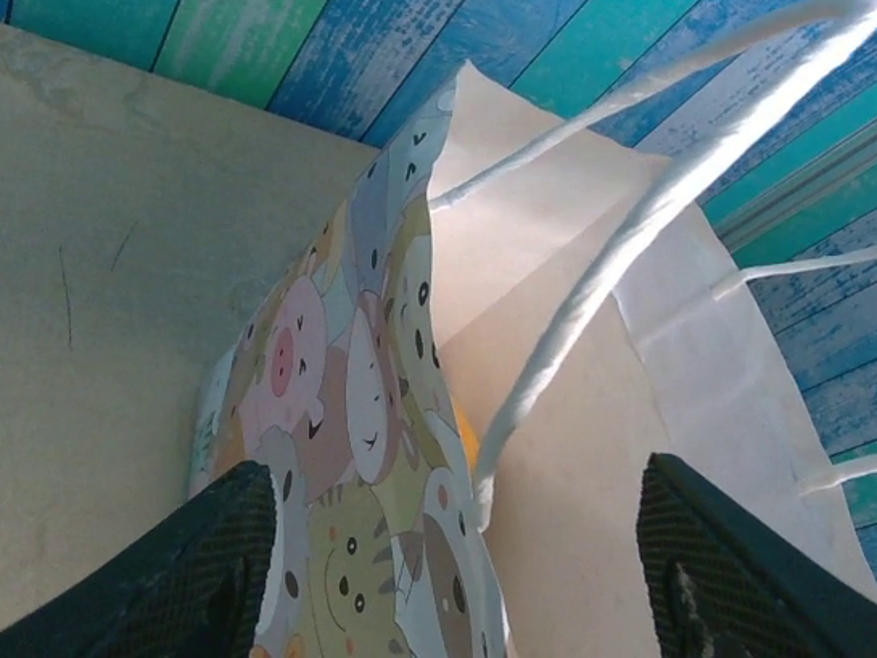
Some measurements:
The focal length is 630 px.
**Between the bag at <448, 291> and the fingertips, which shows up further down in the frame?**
The fingertips.

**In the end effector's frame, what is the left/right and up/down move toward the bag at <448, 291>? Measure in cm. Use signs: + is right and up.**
-0.4, -7.8

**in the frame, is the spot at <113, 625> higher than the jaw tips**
No.

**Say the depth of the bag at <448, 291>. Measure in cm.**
31.2

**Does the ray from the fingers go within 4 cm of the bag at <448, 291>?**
No.

